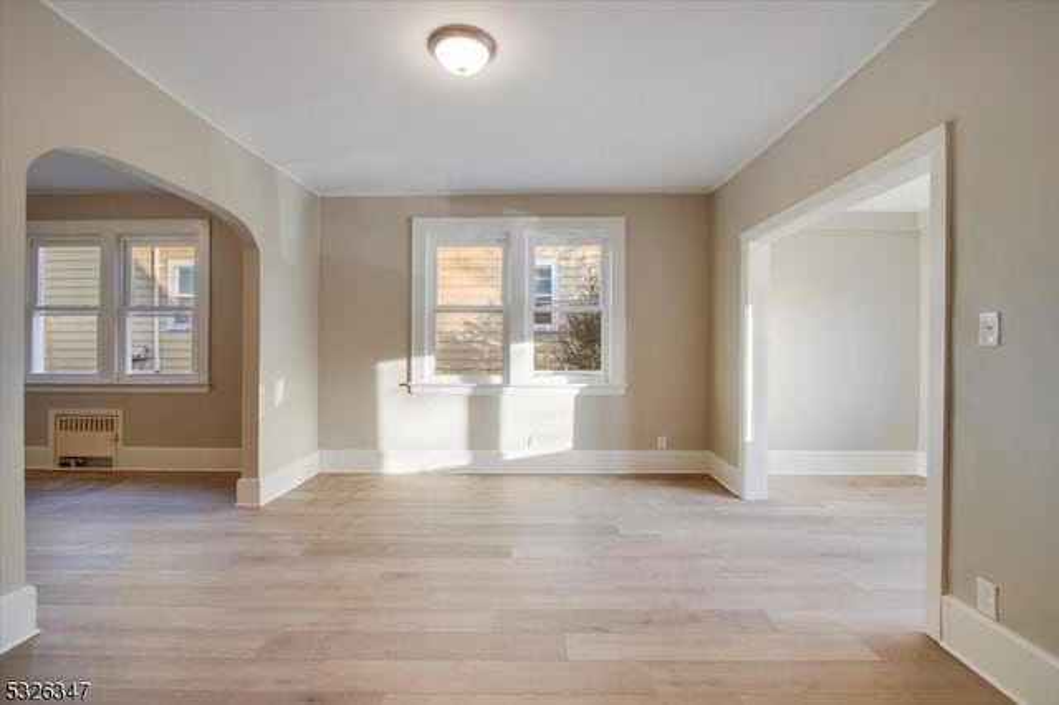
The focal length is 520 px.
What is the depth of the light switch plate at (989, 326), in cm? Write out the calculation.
Edge pixels: (989, 311), (989, 347)
Actual size ≈ 12.2 cm
Size in the image = 347 − 311 = 36 px
Distance from the camera = focal length × actual size ÷ size in the image = 520 × 12.2 ÷ 36 = 176.2 cm
